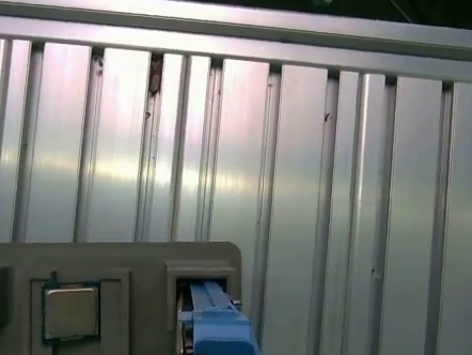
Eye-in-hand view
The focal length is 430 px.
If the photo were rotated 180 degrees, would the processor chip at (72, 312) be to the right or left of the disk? right
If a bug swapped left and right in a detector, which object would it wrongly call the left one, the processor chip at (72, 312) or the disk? the disk
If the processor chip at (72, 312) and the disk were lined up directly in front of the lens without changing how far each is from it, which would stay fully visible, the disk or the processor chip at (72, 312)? the disk
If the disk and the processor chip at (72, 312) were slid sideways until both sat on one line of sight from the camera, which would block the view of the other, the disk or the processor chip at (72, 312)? the disk
